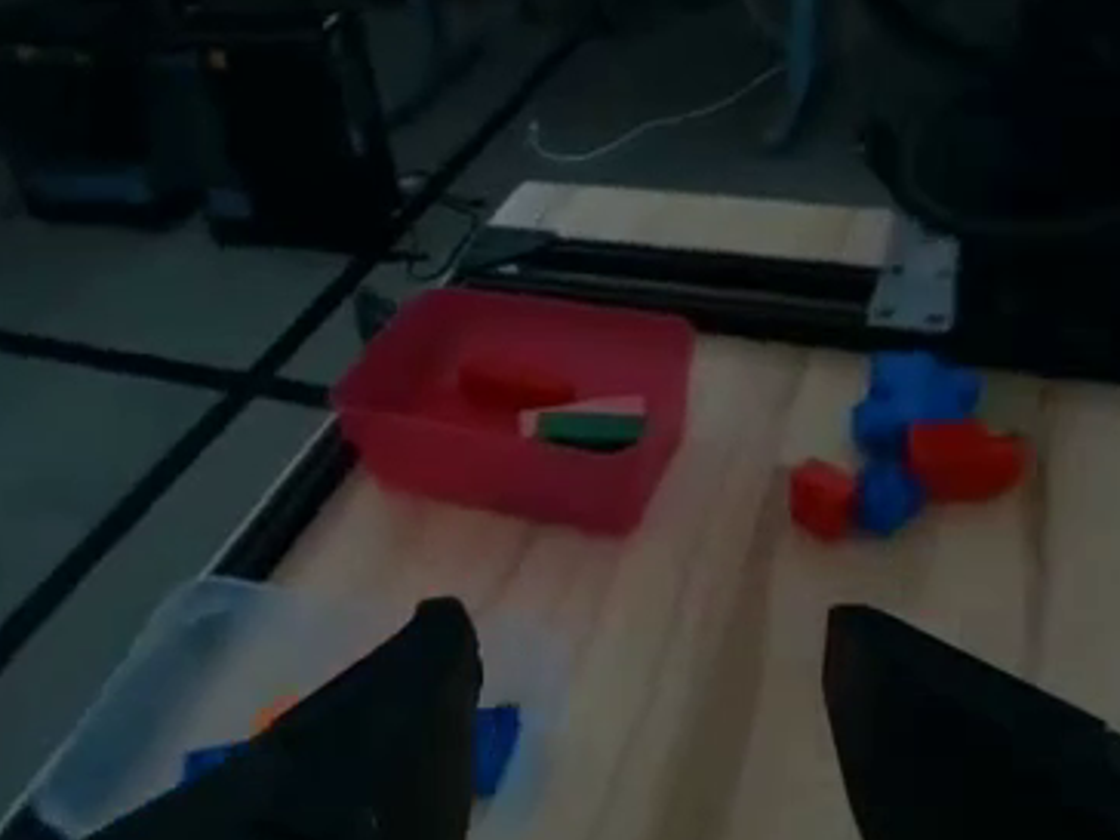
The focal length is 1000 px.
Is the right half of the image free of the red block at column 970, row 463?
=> No
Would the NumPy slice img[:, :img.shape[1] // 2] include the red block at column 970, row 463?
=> No
